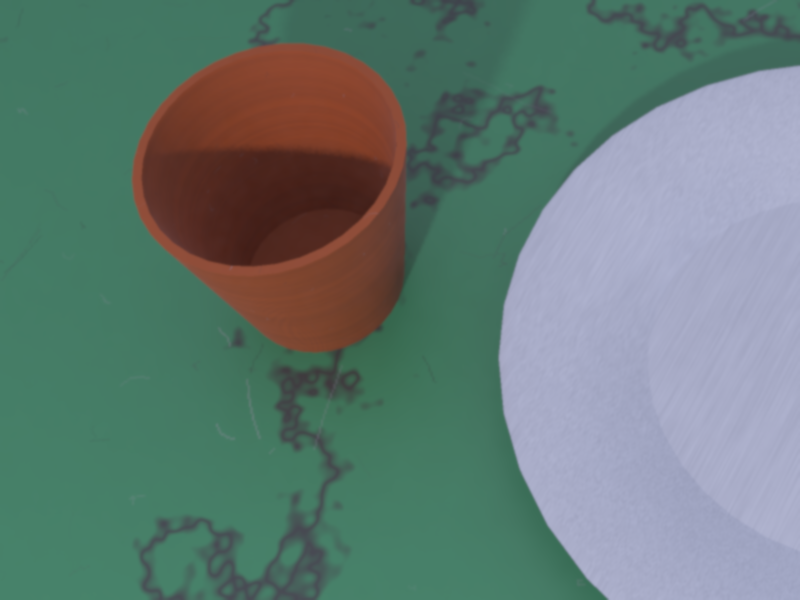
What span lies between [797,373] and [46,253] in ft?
0.90

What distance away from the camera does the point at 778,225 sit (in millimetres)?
385

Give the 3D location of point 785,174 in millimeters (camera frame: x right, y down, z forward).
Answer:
(132, -43, 390)

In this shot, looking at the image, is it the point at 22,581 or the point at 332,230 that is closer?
the point at 22,581

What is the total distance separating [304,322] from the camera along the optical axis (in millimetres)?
364

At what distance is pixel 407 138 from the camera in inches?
17.01

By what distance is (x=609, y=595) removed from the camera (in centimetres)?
32.3

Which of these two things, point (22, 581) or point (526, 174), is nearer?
point (22, 581)

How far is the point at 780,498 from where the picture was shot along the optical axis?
0.34 meters

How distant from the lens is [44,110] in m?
0.47

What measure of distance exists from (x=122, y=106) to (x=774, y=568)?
301 millimetres

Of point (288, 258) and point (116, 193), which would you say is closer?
point (288, 258)

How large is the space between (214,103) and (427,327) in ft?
0.34

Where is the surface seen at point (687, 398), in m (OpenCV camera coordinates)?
(0.091, 0.031, 0.361)

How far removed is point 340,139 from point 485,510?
13.2 cm

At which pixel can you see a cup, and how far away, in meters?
[283,190], 0.407 meters

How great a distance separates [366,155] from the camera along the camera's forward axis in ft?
1.26

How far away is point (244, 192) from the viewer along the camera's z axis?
398mm
